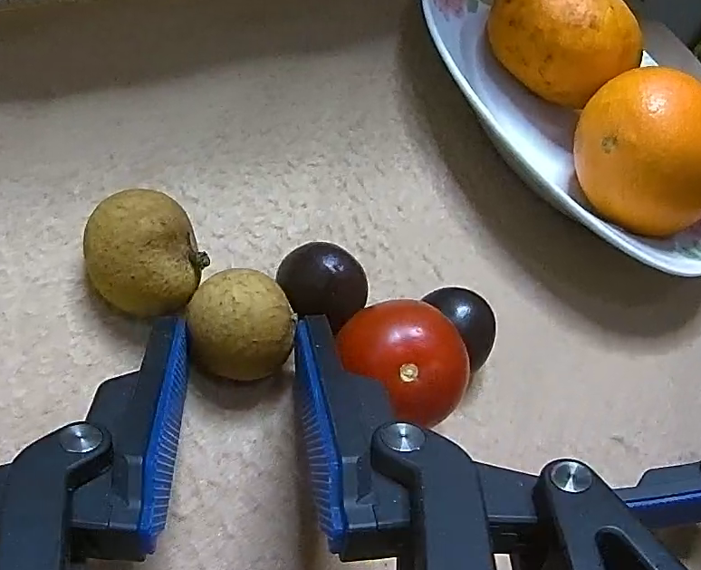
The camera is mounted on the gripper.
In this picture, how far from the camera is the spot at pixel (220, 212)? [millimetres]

147 millimetres.

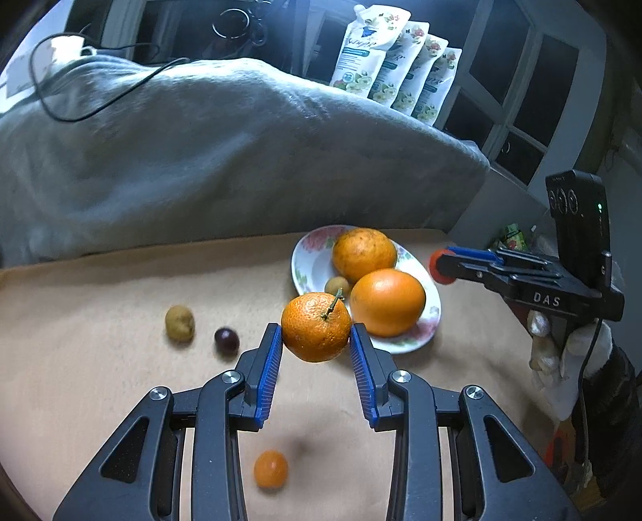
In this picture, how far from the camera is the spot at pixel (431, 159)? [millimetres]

311 millimetres.

